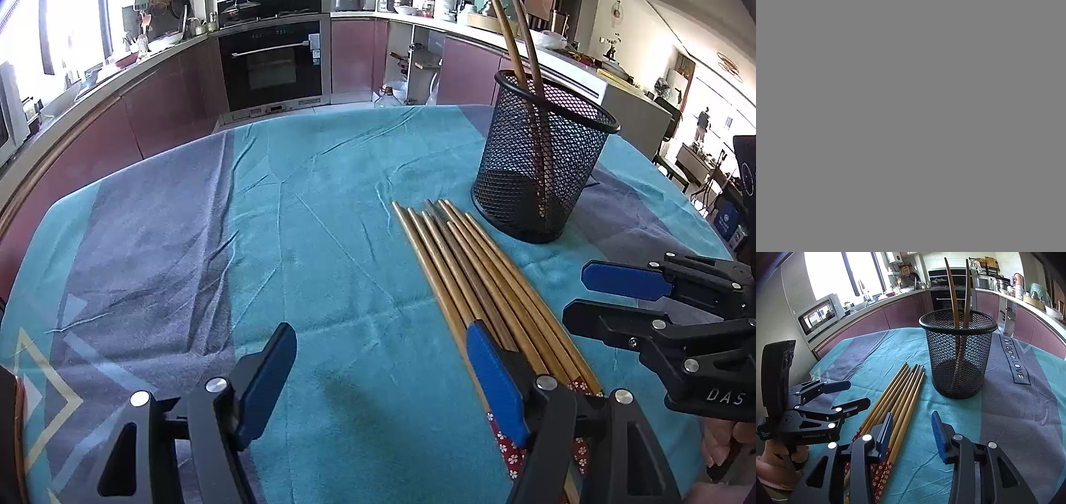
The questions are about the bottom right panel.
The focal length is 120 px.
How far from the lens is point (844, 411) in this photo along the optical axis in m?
0.120

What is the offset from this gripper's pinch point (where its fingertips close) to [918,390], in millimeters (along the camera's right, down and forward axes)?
(8, -30, 44)

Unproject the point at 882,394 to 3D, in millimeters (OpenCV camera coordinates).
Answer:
(-46, 12, 182)

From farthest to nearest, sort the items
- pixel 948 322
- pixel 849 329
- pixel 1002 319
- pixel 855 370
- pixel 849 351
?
pixel 1002 319, pixel 849 329, pixel 849 351, pixel 855 370, pixel 948 322

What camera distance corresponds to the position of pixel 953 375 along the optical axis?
5.06 inches

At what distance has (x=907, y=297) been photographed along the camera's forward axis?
4.084 feet

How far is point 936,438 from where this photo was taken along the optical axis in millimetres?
94

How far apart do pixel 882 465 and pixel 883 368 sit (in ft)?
0.590

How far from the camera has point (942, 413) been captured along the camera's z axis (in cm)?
14.3

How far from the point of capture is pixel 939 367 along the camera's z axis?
13.5 cm

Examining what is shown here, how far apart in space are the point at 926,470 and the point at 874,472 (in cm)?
5.6

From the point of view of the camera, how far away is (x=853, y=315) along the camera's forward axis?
2.133ft

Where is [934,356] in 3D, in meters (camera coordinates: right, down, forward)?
(0.026, -0.034, 0.131)

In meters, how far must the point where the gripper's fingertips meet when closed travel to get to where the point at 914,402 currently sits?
0.034

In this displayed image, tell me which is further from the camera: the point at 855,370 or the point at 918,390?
the point at 855,370

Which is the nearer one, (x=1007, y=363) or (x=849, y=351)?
(x=1007, y=363)

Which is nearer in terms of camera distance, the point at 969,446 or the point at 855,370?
the point at 969,446

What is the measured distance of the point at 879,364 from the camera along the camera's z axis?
0.249 meters

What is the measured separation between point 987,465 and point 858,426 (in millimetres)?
163

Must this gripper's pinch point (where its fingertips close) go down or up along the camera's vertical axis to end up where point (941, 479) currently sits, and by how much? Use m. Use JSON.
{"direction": "down", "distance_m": 0.057}

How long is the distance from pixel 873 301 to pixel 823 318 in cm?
96.6

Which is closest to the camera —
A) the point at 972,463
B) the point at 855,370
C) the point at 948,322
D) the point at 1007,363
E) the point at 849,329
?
the point at 972,463

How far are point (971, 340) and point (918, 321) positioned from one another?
6.011 feet

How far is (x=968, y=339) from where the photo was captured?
0.091 meters

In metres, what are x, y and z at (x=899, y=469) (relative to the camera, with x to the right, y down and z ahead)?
(-0.013, 0.090, 0.105)

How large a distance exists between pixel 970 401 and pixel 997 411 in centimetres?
4.1

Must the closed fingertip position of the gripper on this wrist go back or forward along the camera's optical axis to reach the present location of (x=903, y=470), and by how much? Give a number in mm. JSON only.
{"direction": "back", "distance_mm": 25}
